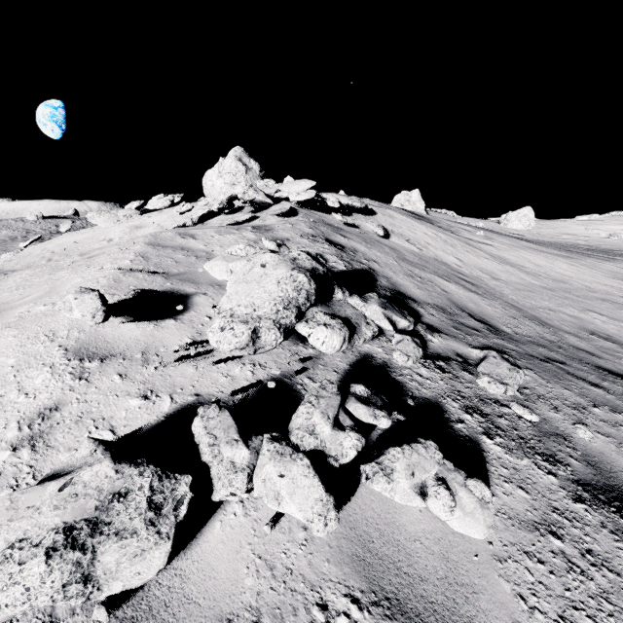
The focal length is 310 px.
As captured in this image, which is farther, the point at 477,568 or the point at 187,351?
the point at 187,351

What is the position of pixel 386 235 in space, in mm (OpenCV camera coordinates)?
(2986, -3024, 12328)

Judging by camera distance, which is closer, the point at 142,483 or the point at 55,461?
the point at 142,483

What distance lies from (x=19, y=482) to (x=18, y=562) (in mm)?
909

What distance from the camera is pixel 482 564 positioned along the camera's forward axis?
214 cm

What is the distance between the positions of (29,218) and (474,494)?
93.3 meters

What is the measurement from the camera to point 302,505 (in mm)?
1975

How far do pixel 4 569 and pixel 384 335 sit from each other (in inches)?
165

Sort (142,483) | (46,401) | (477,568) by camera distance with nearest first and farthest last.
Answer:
(142,483), (477,568), (46,401)

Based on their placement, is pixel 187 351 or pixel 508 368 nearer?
pixel 187 351

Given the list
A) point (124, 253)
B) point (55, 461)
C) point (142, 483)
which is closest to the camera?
point (142, 483)

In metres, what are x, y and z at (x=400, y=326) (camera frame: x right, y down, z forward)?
(1.28, 0.22, 4.48)

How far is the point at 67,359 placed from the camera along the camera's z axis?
312 cm

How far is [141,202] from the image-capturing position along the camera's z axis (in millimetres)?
16688

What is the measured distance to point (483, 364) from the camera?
14.2 feet

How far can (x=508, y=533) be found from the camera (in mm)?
2363

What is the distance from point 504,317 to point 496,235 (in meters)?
14.9

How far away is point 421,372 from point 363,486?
6.34 ft

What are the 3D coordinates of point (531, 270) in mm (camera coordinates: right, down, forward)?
(9567, -1795, 13516)

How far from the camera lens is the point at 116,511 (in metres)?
1.72

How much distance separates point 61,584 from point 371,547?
1732mm

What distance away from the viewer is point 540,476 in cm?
291

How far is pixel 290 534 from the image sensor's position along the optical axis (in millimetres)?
2084
